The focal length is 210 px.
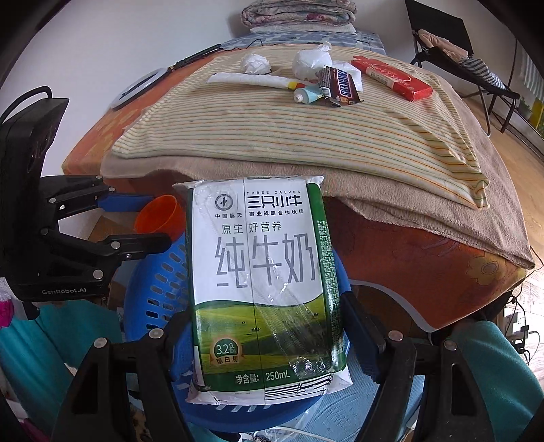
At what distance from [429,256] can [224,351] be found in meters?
0.201

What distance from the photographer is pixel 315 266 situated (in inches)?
4.00

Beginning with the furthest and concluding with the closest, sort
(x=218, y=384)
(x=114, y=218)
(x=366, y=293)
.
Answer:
(x=114, y=218), (x=366, y=293), (x=218, y=384)

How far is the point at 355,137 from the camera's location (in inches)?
7.25

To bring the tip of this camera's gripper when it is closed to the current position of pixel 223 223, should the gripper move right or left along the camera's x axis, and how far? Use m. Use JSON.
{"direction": "left", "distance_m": 0.026}

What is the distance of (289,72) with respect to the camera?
283 mm

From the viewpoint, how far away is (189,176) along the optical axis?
7.52 inches

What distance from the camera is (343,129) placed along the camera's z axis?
0.630 feet

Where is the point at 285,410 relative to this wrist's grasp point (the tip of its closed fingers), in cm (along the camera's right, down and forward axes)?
(0.9, 11.1, 0.2)

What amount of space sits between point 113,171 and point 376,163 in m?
0.363

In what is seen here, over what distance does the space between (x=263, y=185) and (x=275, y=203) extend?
0.040ft

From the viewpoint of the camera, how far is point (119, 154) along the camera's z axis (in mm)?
241

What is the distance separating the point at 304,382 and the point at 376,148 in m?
0.202

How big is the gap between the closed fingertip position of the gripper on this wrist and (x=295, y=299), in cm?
3.5

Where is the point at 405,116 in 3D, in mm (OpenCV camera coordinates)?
(161, -147, 187)

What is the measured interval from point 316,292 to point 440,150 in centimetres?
21.8

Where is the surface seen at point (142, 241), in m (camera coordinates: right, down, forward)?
(-0.095, 0.004, 0.130)

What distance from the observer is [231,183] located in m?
0.108

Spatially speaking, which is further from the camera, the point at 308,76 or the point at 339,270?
the point at 308,76

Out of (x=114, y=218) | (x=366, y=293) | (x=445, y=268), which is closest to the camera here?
(x=445, y=268)

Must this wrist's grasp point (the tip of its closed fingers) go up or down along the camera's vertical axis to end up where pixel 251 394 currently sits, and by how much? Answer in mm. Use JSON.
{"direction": "down", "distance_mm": 42}

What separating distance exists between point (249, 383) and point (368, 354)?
2.21 inches

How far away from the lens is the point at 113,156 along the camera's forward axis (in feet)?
0.826

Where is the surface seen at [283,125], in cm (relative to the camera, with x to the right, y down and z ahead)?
(1.1, -12.0, 20.4)

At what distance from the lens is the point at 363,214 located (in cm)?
15.7

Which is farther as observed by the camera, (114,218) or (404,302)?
(114,218)
